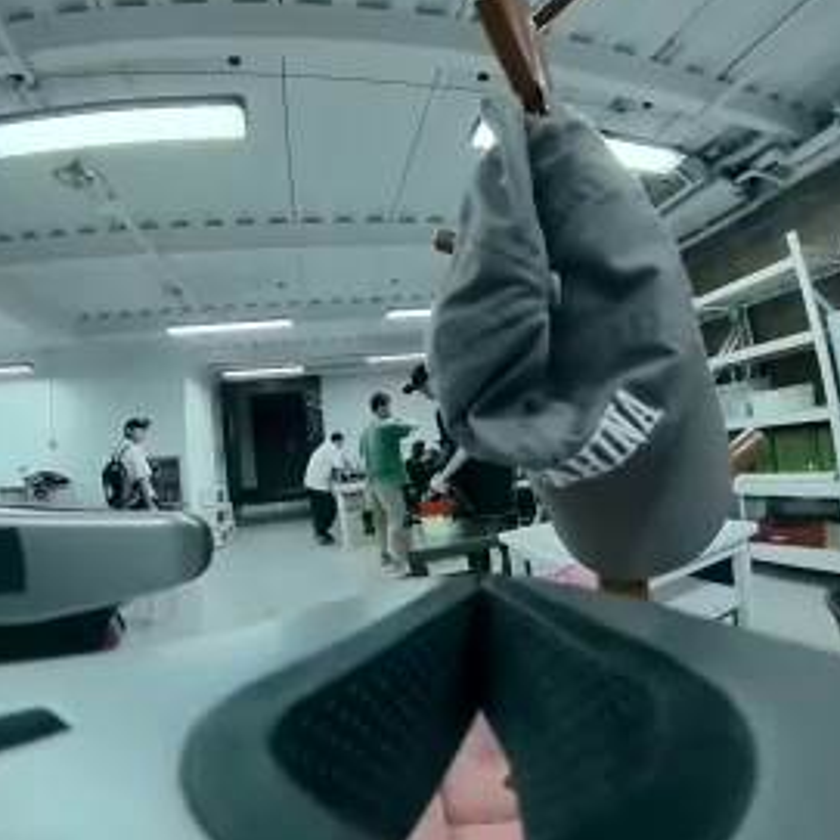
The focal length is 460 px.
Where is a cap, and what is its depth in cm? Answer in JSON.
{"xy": [565, 354], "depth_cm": 22.0}
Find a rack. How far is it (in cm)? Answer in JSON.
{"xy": [785, 280], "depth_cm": 246.3}
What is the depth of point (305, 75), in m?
1.786
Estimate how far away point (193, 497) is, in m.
4.377
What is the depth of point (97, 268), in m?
2.941
